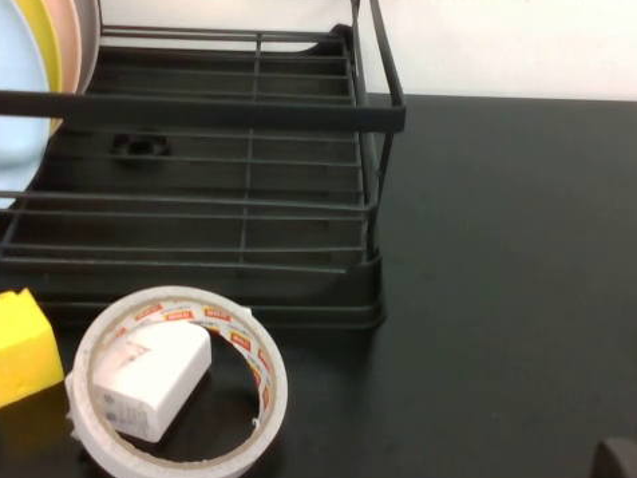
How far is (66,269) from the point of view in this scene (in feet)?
1.50

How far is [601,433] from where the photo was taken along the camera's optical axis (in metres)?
0.40

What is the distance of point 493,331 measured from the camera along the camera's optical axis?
1.481 ft

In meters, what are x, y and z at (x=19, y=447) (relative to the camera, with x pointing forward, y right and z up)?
(0.367, -0.135, -0.095)

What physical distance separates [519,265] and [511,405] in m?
0.12

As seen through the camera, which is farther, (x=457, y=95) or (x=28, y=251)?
(x=457, y=95)

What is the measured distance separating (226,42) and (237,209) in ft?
0.69

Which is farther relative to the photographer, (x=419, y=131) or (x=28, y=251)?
(x=419, y=131)

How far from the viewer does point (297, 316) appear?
43.9 centimetres

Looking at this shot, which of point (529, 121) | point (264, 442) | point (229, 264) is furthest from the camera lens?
point (529, 121)

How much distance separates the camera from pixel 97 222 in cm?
49.3

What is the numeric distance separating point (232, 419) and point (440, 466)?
10.1 centimetres

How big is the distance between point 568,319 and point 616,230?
102 mm

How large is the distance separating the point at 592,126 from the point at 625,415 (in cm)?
29.5

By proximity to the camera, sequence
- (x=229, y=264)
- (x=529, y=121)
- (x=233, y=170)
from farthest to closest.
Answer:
(x=529, y=121), (x=233, y=170), (x=229, y=264)

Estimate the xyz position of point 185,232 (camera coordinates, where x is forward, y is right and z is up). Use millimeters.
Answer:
(494, -81, 4)

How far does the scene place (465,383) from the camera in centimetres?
41.8

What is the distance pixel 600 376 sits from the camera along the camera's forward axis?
43.0 centimetres

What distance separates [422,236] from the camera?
51.4 centimetres

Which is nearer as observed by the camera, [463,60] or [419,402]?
[419,402]

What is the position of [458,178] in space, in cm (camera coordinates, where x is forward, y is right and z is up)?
(56.9, 9.8, 4.2)

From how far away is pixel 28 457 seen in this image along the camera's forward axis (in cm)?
36.3

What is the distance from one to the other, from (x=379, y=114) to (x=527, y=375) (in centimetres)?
16.5
